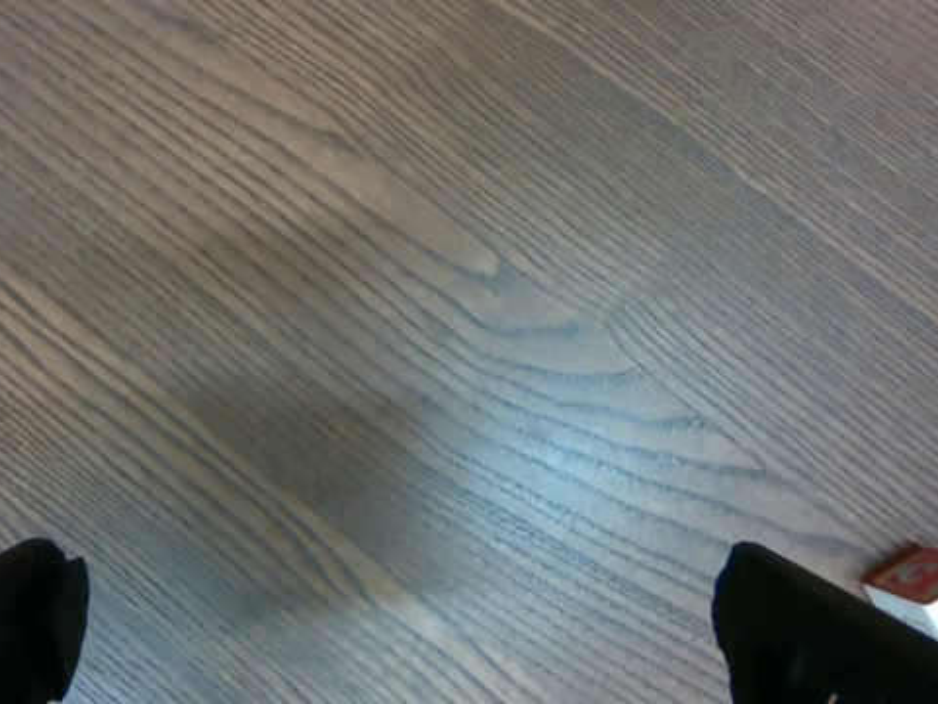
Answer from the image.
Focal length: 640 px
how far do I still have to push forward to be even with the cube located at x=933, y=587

9.5 cm.

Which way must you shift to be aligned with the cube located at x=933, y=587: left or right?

Right.

